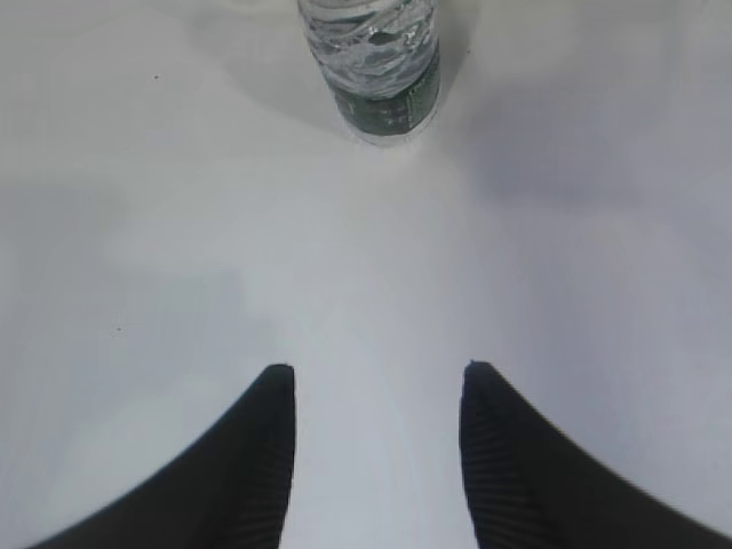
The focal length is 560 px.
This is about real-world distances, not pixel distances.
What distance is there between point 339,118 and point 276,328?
0.134 meters

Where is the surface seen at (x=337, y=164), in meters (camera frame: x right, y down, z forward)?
(-0.018, -0.056, 0.343)

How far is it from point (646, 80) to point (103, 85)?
0.336m

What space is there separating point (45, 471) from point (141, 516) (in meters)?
0.339

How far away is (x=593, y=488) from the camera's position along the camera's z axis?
2.92 inches

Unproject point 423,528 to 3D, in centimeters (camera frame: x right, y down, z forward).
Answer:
(3.1, 14.8, 30.7)

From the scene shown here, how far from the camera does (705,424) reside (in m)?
0.294

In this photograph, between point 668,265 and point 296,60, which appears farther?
point 296,60

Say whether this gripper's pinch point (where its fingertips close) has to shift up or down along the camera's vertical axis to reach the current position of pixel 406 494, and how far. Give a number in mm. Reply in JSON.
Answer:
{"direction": "down", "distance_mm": 99}

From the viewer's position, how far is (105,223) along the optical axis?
359 millimetres

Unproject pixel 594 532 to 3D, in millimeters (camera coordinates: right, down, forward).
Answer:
(25, 31, 64)

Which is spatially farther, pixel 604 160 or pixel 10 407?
pixel 10 407

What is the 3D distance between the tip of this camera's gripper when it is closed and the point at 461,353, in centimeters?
20.4

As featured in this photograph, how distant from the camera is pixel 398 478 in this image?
313 mm

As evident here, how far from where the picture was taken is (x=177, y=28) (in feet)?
1.217

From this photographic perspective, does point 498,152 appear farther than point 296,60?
No

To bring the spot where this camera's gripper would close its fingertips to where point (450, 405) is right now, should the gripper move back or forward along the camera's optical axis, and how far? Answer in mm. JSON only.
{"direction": "forward", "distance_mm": 193}

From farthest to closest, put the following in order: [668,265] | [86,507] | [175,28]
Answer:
[175,28] > [86,507] > [668,265]

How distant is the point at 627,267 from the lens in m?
0.310

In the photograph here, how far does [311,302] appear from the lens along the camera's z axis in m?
0.333

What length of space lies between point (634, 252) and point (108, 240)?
31.3cm

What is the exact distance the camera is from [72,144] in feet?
1.215

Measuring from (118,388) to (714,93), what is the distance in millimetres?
385

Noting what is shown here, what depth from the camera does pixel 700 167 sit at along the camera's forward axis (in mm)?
312

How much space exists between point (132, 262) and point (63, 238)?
5.0cm

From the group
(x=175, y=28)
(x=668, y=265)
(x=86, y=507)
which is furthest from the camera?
(x=175, y=28)

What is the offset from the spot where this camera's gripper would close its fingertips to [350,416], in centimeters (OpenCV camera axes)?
(-1.2, 6.0, 20.0)
